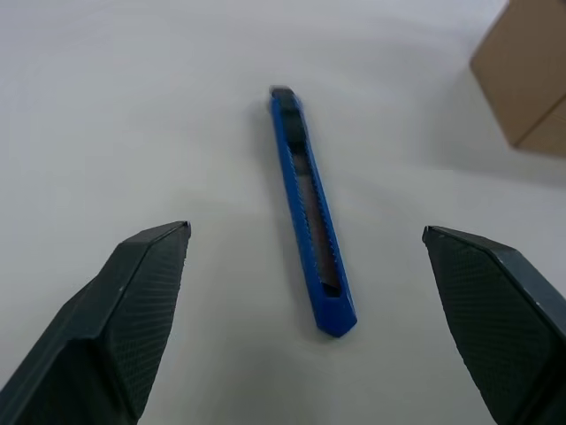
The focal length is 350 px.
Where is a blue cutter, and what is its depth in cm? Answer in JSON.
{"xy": [323, 267], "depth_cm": 12.0}
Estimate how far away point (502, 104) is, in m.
0.192
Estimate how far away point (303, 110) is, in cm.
16.4
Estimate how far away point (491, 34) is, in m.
0.210
